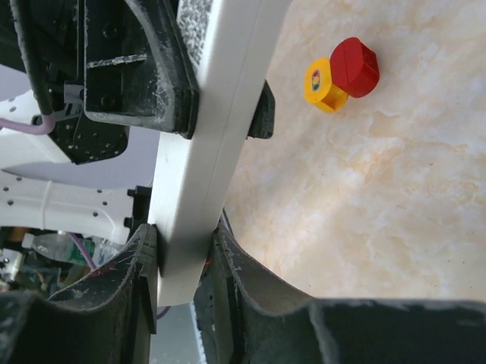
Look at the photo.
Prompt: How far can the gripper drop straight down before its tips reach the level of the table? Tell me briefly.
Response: I'd estimate 9.0 in.

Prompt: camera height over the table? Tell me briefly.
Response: It's 11.9 in up.

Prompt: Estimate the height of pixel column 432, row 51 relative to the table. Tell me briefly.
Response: Its height is 0.0 in.

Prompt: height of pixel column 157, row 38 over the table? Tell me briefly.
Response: It's 10.9 in up.

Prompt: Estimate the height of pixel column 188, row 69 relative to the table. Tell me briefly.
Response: It's 10.6 in up.

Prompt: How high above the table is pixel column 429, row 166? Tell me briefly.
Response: It's 0.0 in up.

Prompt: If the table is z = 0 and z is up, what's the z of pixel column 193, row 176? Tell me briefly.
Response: It's 9.9 in up.

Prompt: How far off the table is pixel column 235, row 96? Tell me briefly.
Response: It's 10.0 in up.

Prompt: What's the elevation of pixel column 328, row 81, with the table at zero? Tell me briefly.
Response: It's 1.3 in up.

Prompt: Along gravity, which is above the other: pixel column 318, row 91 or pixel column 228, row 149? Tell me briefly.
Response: It's pixel column 228, row 149.

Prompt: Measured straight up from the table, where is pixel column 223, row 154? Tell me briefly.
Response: Its height is 9.7 in.

